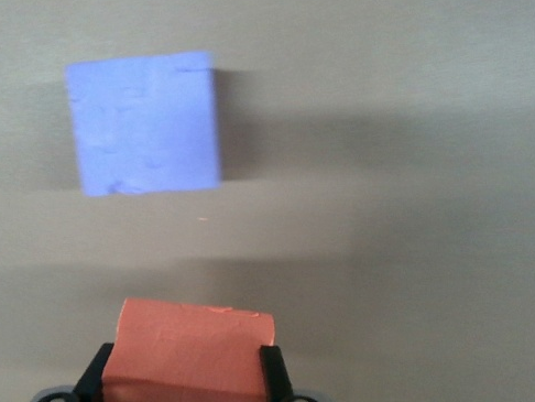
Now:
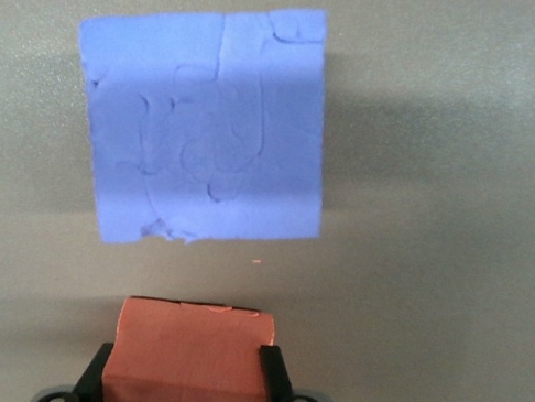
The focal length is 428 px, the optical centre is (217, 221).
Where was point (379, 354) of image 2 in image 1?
[297, 285]
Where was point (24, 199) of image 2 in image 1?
[38, 182]
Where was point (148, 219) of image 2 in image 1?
[111, 181]
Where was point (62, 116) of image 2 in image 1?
[61, 122]
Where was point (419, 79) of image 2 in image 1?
[304, 85]
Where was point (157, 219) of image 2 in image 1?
[118, 181]
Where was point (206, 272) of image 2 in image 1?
[167, 228]
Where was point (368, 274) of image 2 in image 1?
[283, 225]
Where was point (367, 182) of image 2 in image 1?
[275, 158]
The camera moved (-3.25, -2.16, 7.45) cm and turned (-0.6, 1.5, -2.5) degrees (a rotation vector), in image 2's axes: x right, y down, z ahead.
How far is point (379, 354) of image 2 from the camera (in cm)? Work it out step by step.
In image 1: (297, 285)
Lens distortion: small
With the camera's turn undone = (297, 285) rotated by (0.6, -1.5, 2.5) degrees = (283, 283)
Disparity in x = 283 - 379 = -96 px
Pixels from centre = 283 - 217 = 66 px
Depth = (focal length * move right - pixels from centre * move ahead) / disparity = (428 * (-3.25) - 66 * 7.45) / (-96) = (-1391 - 491.7) / (-96) = -1882.7 / (-96) = 19.6 cm
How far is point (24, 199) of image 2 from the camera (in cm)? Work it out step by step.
In image 1: (38, 182)
Lens distortion: small
With the camera's turn undone = (38, 182) rotated by (0.6, -1.5, 2.5) degrees = (26, 169)
Disparity in y = 169 - 199 = -30 px
Pixels from centre = 169 - 221 = -52 px
Depth = (focal length * move down - pixels from centre * move ahead) / disparity = (428 * (-2.16) - (-52) * 7.45) / (-30) = (-924.48 - (-387.4)) / (-30) = -537.08 / (-30) = 17.9 cm
